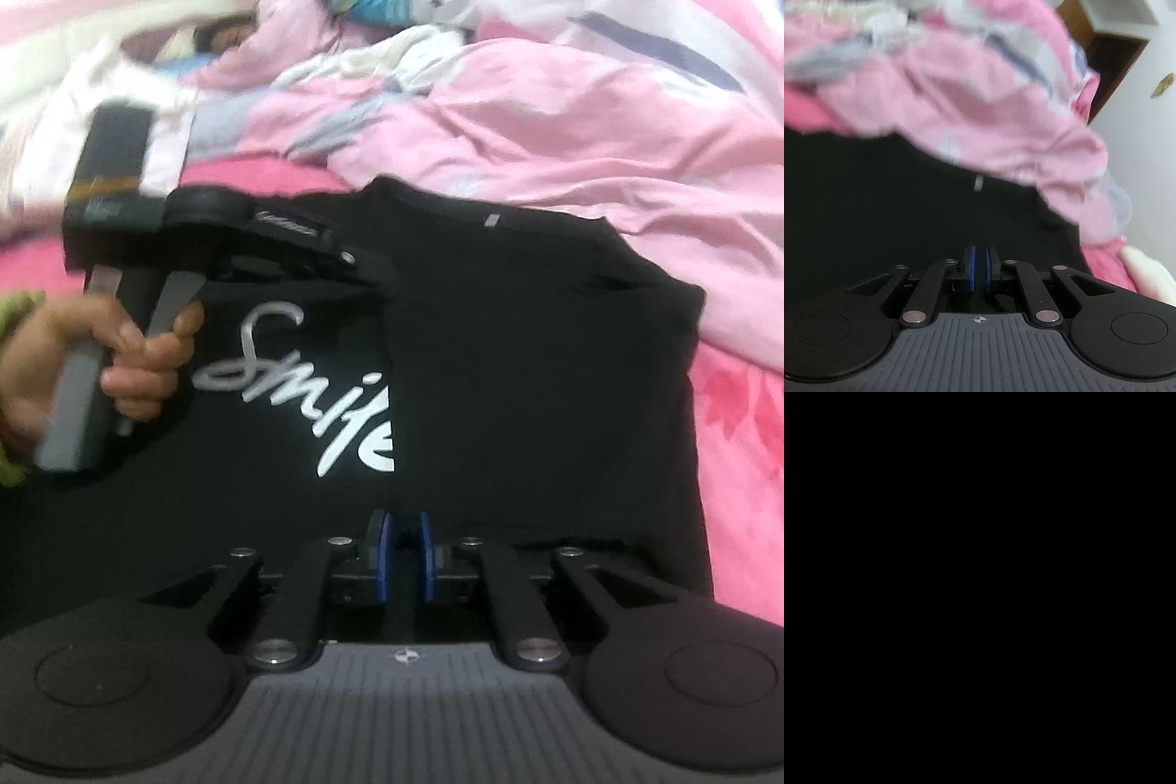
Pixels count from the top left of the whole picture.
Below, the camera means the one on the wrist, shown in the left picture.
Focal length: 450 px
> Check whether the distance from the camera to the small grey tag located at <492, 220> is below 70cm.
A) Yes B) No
A
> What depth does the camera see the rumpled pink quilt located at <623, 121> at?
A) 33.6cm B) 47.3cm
A
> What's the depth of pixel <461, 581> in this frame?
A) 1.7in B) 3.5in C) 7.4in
B
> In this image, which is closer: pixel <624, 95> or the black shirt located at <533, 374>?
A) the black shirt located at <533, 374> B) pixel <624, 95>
A
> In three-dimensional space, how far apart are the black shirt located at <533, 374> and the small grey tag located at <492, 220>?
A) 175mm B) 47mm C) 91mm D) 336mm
A
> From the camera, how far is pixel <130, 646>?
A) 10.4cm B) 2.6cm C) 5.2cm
C
